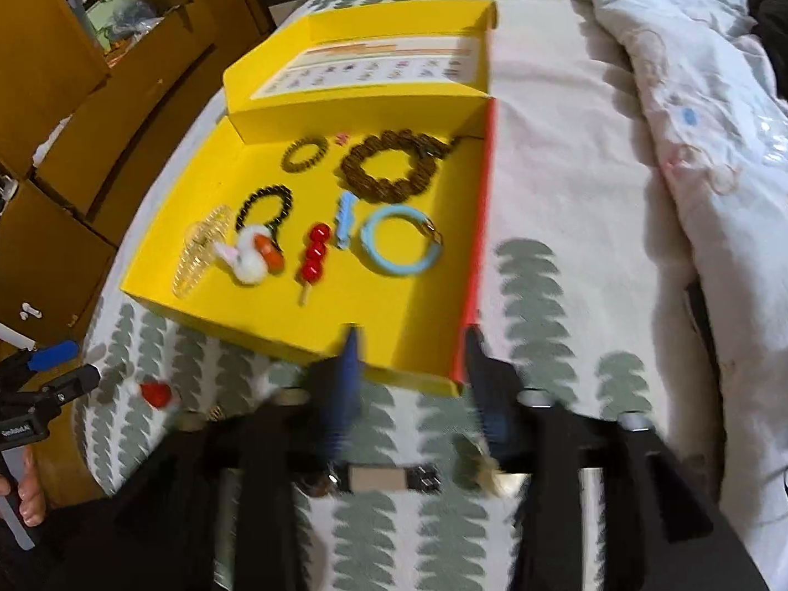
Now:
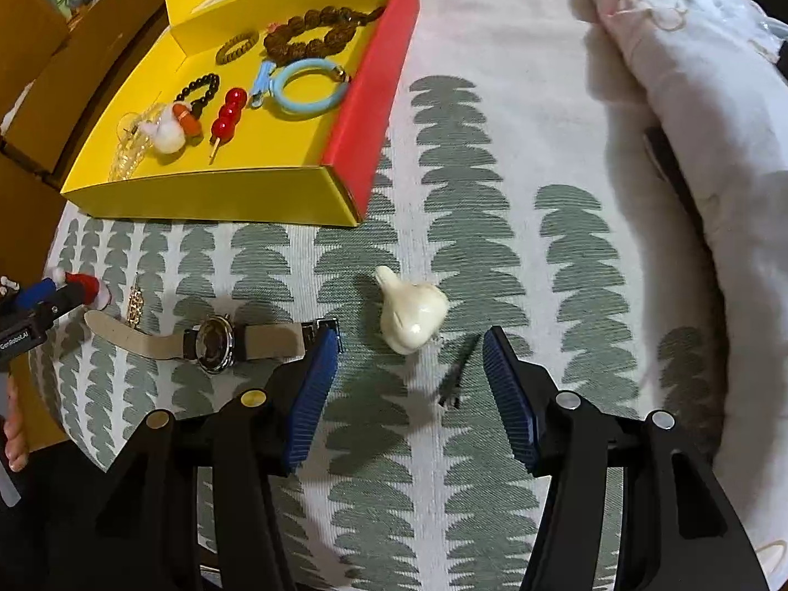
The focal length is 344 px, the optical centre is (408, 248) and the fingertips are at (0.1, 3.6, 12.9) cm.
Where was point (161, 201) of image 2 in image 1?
[249, 342]
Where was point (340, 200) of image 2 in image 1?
[452, 389]
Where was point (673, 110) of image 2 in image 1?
[714, 279]
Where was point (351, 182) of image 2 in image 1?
[464, 378]
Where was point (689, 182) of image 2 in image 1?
[715, 340]
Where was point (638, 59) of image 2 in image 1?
[691, 221]
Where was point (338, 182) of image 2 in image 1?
[457, 384]
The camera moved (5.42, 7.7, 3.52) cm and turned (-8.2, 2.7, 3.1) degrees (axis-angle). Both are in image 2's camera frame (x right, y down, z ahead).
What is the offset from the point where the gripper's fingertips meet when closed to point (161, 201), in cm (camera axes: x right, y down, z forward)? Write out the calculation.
Same point in image 1: (249, 342)
Lens distortion: too large to triangulate
Estimated depth ≈ 19.2 cm
Right of the camera ≈ -17.1 cm
Down from the camera ≈ -3.3 cm
Offset = (right, down, depth) − fingertips = (-17.1, -3.3, 19.2) − (0.1, 3.6, 12.9) = (-17.2, -6.9, 6.3) cm
Between the fingers? no
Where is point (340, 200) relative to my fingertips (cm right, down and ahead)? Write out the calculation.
Same point in image 1: (452, 389)
Lens distortion: too large to triangulate
Estimated depth ≈ 16.4 cm
Right of the camera = (x − centre x) × depth ÷ focal length = (340 − 408) × 16.4 ÷ 344 = -3.2 cm
Down from the camera = (y − centre y) × depth ÷ focal length = (200 − 248) × 16.4 ÷ 344 = -2.3 cm
Offset = (right, down, depth) − fingertips = (-3.2, -2.3, 16.4) − (0.1, 3.6, 12.9) = (-3.3, -5.9, 3.5) cm
Between the fingers? no
